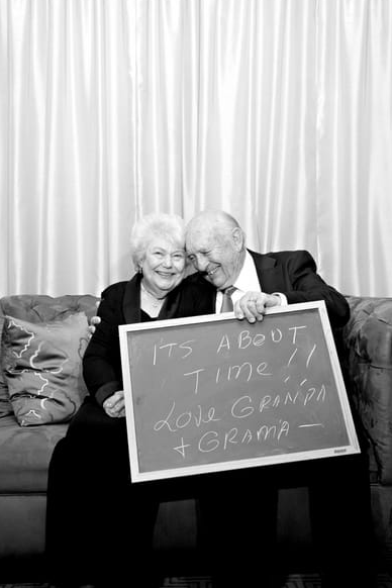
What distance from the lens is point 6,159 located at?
101 inches

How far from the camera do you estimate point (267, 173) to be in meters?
2.59

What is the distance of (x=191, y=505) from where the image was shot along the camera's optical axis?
5.58 feet

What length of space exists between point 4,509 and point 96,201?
130cm

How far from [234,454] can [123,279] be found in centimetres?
122

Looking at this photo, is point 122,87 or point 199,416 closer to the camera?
point 199,416

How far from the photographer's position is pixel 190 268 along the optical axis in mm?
2455

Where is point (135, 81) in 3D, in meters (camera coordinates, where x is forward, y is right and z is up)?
(2.57, -0.24, 0.85)

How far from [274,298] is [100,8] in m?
1.56

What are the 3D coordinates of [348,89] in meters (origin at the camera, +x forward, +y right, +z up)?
(2.59, 0.61, 0.82)

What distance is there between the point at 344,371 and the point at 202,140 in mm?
1177

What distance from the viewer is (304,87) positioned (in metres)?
2.57

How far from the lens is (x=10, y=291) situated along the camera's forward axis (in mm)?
2573

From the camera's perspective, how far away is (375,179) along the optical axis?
2624 millimetres

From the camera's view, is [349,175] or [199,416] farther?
[349,175]

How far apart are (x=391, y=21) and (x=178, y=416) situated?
6.28ft

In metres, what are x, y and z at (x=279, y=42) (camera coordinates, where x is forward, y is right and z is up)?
(2.55, 0.33, 1.00)

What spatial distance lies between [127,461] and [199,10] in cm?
182

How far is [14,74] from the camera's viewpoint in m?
2.53

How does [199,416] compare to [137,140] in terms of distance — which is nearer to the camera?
[199,416]

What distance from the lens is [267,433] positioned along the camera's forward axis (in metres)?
1.56
